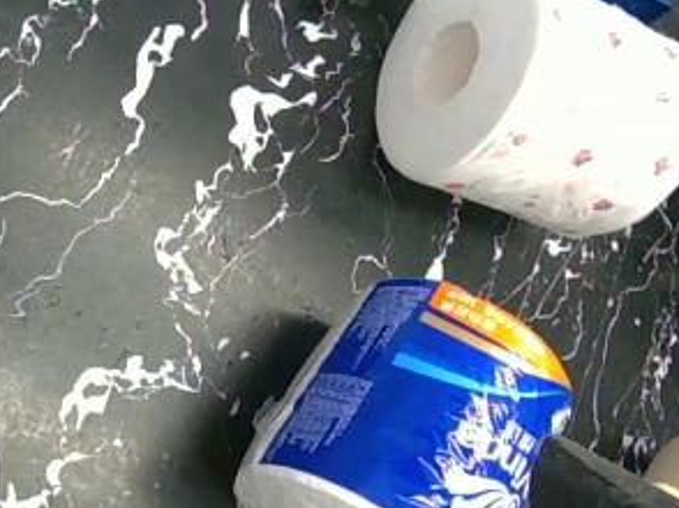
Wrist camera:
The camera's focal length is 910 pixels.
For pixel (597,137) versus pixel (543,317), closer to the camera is pixel (597,137).
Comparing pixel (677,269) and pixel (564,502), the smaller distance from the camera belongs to pixel (564,502).
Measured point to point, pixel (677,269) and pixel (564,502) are 20 inches apart.
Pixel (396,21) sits 19 inches from the camera.
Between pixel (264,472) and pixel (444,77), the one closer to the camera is pixel (264,472).
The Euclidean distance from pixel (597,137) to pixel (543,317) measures 5 inches.
